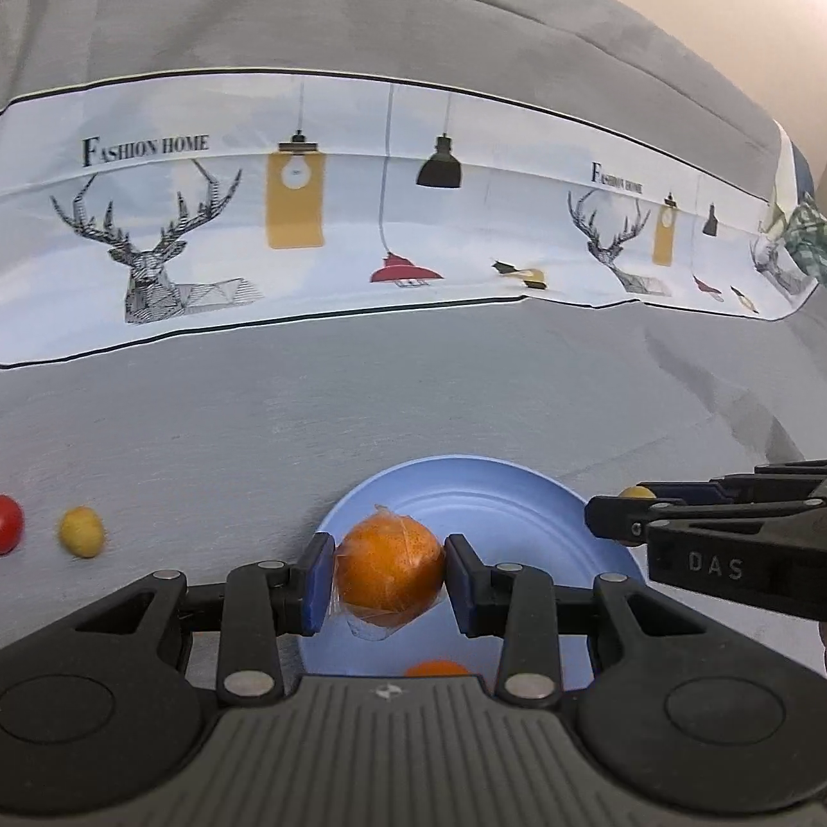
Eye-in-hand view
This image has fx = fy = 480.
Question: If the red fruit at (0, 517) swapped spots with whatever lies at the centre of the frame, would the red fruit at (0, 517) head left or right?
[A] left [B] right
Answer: [B]

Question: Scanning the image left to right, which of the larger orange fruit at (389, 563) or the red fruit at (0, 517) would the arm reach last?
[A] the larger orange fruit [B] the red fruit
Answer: [A]

